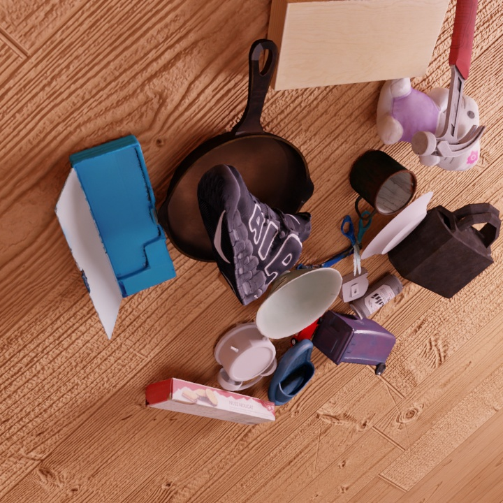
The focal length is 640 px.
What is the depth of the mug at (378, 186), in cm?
106.6
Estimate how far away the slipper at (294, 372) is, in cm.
126.4
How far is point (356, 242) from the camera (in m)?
1.157
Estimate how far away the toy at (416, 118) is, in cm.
103.0
